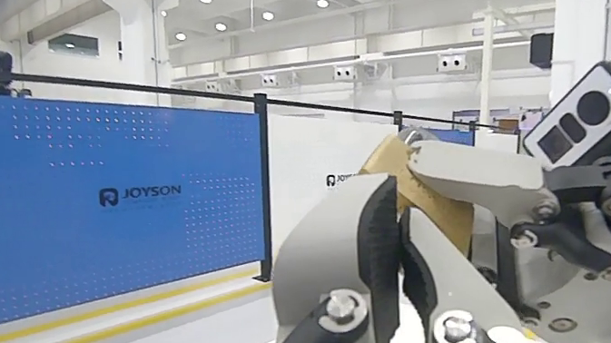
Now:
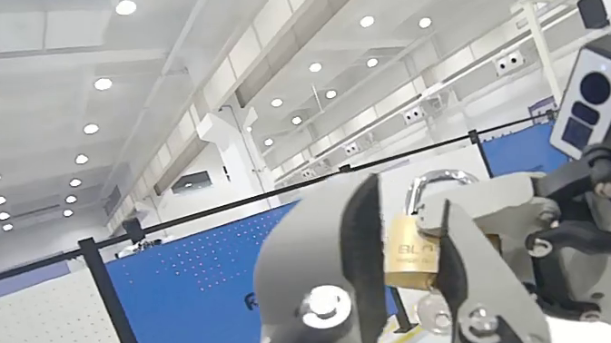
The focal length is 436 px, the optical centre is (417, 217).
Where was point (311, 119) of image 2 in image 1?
[237, 32]
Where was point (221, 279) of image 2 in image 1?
[78, 162]
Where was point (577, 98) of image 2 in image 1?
[571, 110]
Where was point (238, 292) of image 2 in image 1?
[93, 180]
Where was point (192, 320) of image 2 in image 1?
[27, 195]
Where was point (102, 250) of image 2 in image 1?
out of view
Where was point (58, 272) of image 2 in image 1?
out of view
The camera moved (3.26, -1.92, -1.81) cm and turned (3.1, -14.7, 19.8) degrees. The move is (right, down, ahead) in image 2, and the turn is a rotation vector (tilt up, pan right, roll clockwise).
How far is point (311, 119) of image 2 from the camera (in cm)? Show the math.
In image 1: (237, 32)
Lens distortion: small
With the camera's turn undone = (237, 32) rotated by (-3.1, 14.7, -19.8) degrees = (316, 119)
Parallax in x = 316 - 311 = 5 px, too small to triangulate
Estimated depth ≈ 887.9 cm
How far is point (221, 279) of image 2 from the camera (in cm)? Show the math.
In image 1: (78, 162)
Lens distortion: too large to triangulate
Estimated depth ≈ 216.9 cm
